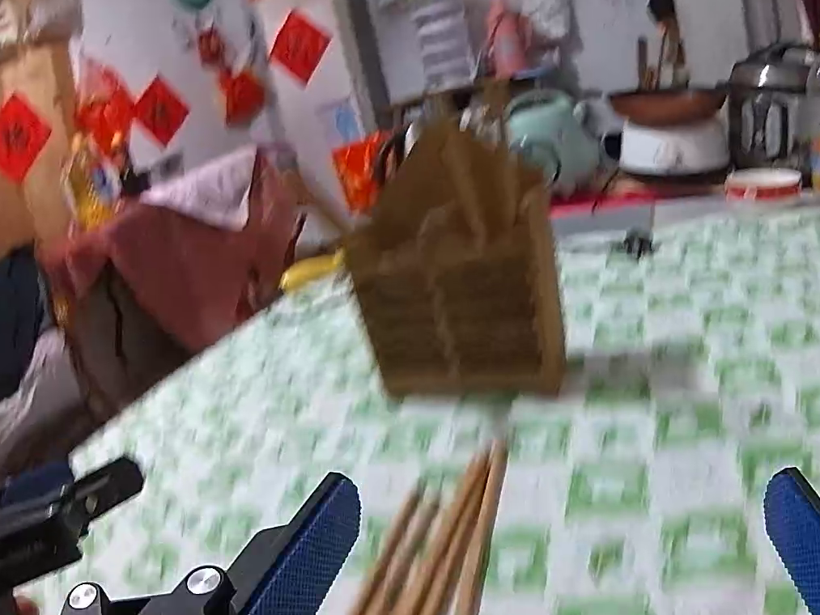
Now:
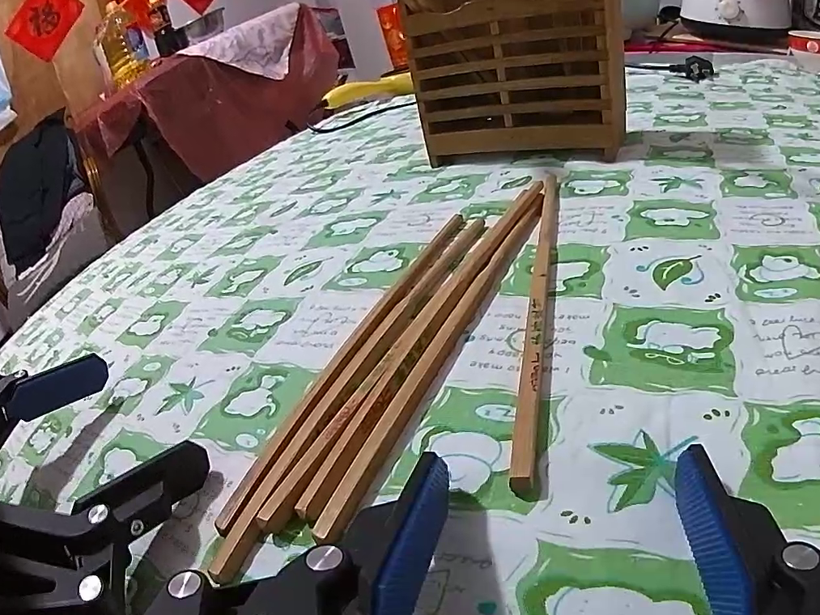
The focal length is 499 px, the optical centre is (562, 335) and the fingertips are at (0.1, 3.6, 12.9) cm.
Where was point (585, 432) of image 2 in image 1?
out of view
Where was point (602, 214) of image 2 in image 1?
[545, 482]
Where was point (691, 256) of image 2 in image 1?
[624, 535]
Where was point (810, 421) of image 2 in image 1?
out of view
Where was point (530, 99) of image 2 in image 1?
[474, 343]
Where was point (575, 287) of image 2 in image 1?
[523, 580]
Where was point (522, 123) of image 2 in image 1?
[468, 367]
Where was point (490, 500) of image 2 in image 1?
out of view
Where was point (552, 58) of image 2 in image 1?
[490, 304]
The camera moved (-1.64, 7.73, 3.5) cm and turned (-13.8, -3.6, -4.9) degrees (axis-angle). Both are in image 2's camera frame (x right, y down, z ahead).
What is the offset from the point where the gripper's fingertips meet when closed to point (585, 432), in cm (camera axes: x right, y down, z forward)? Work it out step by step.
Match in image 1: out of view, so can't triangulate
Estimated depth ≈ 13.7 cm
Right of the camera = (x − centre x) × depth ÷ focal length = (585 − 562) × 13.7 ÷ 499 = 0.6 cm
Down from the camera = (y − centre y) × depth ÷ focal length = (432 − 335) × 13.7 ÷ 499 = 2.7 cm
From the fingertips = (right, down, depth) − fingertips = (0.6, 2.7, 13.7) − (0.1, 3.6, 12.9) = (0.5, -0.9, 0.8) cm
Would the fingertips close on that exact spot? maybe
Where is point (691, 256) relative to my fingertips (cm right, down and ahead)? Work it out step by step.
Match in image 1: (624, 535)
Lens distortion: too large to triangulate
Estimated depth ≈ 20.4 cm
Right of the camera = (x − centre x) × depth ÷ focal length = (691 − 562) × 20.4 ÷ 499 = 5.3 cm
Down from the camera = (y − centre y) × depth ÷ focal length = (256 − 335) × 20.4 ÷ 499 = -3.2 cm
From the fingertips = (right, down, depth) − fingertips = (5.3, -3.2, 20.4) − (0.1, 3.6, 12.9) = (5.2, -6.8, 7.5) cm
Would the fingertips close on that exact spot? no
